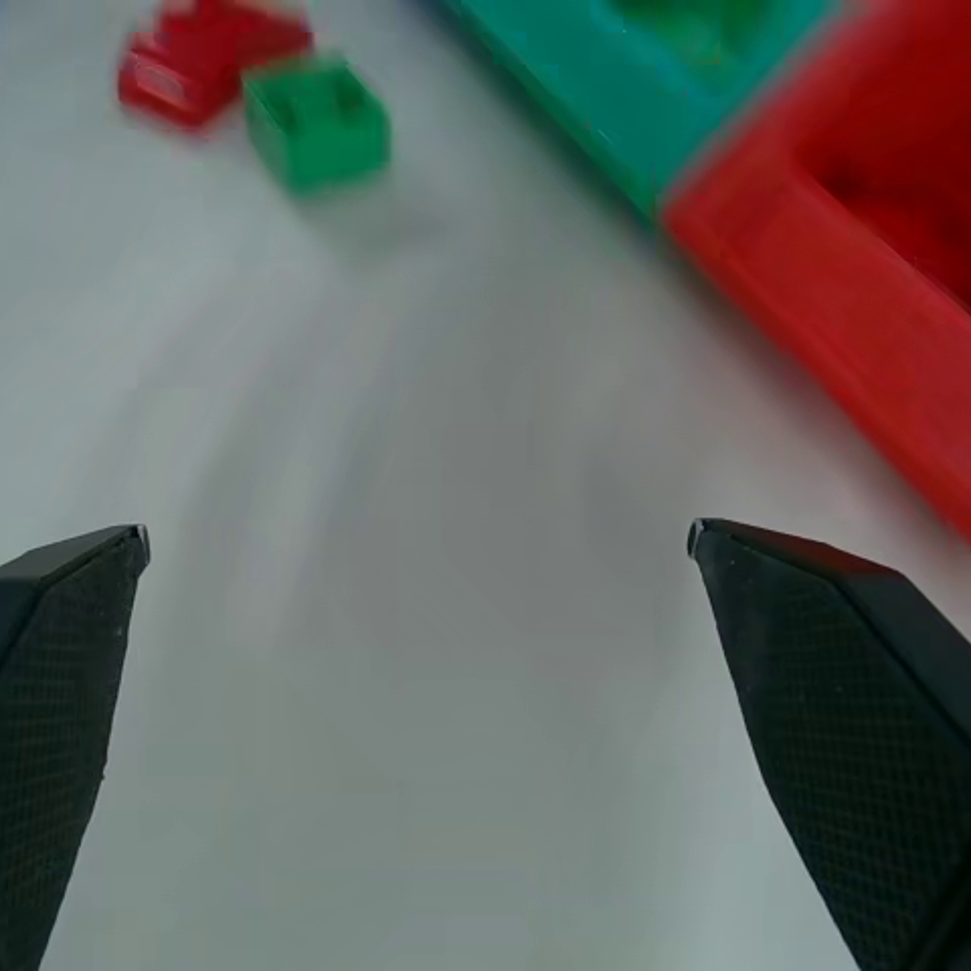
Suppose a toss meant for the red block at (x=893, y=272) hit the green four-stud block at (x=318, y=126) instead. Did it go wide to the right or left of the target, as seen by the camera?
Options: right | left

left

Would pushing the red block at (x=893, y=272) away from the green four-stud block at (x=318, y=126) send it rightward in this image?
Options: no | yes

yes

